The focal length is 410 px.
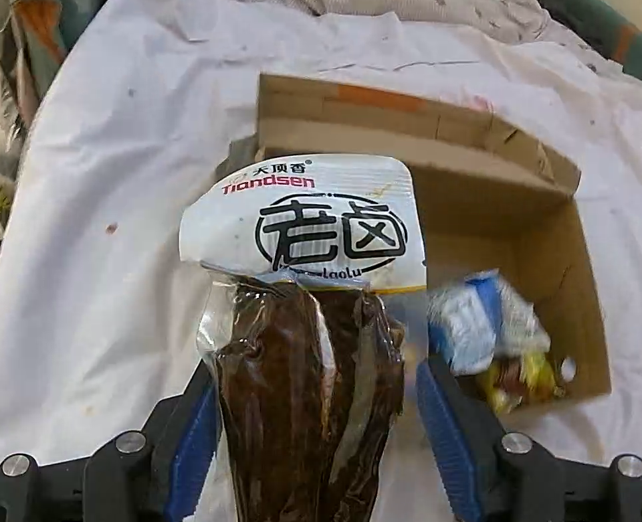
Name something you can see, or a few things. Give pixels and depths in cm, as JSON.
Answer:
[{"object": "open cardboard box", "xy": [580, 257], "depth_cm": 31.4}, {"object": "white label", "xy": [312, 244], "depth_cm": 11.0}, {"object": "blue-white bag", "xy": [480, 316], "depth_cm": 28.2}]

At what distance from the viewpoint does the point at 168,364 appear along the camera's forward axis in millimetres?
309

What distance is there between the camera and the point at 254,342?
97 millimetres

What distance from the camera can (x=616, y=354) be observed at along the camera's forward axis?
377 mm

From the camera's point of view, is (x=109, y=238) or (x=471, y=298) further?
(x=109, y=238)

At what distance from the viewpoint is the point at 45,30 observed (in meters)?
0.337

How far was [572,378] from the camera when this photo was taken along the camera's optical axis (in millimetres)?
311

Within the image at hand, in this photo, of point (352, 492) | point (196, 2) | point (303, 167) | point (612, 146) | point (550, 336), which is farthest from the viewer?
point (612, 146)

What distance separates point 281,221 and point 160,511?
0.250 feet

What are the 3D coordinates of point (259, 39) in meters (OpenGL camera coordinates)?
(-0.106, 0.378, -0.626)

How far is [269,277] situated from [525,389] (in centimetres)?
27.9

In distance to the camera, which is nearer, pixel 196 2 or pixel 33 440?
pixel 33 440

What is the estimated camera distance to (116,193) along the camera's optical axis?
372 mm

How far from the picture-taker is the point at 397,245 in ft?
0.383

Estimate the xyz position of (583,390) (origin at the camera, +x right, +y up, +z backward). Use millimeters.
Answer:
(229, -113, -294)

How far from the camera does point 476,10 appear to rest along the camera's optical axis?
82.3 centimetres

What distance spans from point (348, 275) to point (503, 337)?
22.5cm

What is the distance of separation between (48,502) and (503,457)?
3.65 inches
